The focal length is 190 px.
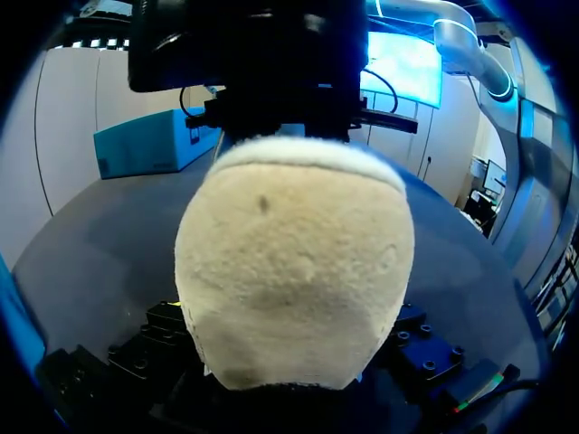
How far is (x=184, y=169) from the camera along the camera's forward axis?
0.379m

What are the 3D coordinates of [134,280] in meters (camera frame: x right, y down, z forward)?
(-0.142, 0.055, 0.129)

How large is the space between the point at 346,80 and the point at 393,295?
0.084 m

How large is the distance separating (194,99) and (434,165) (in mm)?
3352

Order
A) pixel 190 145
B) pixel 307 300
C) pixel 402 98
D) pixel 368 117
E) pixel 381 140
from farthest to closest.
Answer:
pixel 381 140 > pixel 402 98 > pixel 190 145 > pixel 368 117 > pixel 307 300

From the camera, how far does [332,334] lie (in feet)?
0.143

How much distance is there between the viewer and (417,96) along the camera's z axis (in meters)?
1.045

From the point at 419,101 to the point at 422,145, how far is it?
929mm

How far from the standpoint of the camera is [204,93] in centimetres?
199.7

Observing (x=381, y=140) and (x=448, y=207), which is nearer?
(x=448, y=207)

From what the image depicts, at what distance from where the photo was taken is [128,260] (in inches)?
5.77

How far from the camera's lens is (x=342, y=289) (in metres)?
0.042

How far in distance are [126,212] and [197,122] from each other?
9.32 inches

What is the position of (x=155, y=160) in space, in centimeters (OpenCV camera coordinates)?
(-29.8, -13.7, 33.9)

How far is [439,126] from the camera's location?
5.241ft

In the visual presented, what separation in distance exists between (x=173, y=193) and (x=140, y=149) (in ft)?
0.635

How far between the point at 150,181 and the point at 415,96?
1.805 metres

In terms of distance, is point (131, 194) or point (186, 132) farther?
point (186, 132)

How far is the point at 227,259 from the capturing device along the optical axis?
0.145 feet

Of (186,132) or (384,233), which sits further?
(186,132)

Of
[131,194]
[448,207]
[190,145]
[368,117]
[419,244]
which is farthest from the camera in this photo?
[190,145]

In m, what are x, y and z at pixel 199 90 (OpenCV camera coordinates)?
(-1.215, -1.799, 1.977)

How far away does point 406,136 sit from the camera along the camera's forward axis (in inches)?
70.15
